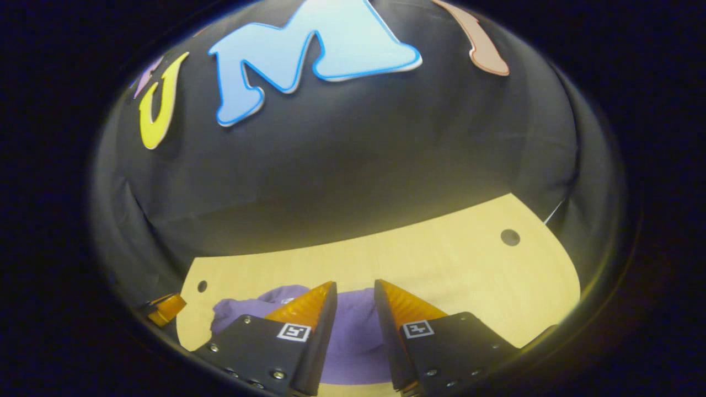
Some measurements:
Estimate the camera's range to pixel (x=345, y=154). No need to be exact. 27 centimeters
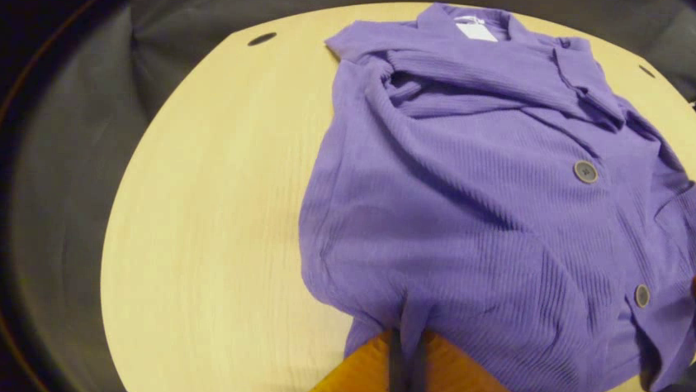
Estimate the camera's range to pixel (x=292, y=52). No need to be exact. 33 centimeters
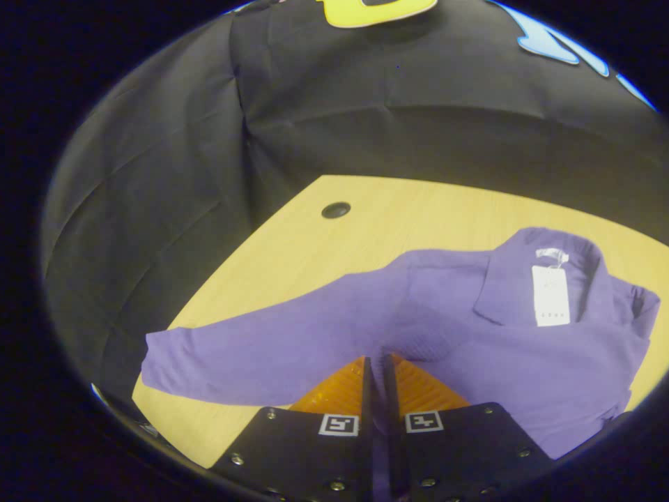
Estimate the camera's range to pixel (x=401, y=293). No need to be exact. 22 centimeters
